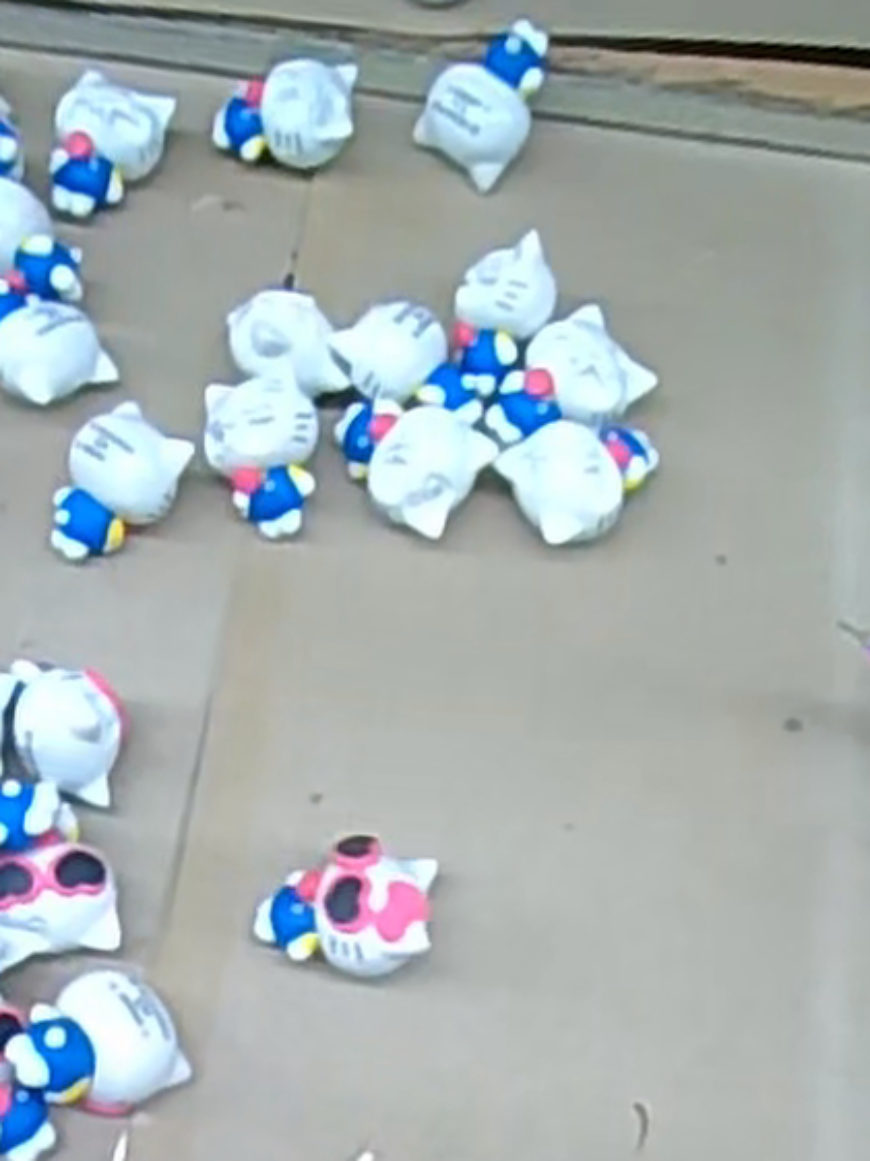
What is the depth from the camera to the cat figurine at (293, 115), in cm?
37.5
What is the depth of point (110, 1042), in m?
0.284
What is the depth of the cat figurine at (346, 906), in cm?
30.8
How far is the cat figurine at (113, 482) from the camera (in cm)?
34.3
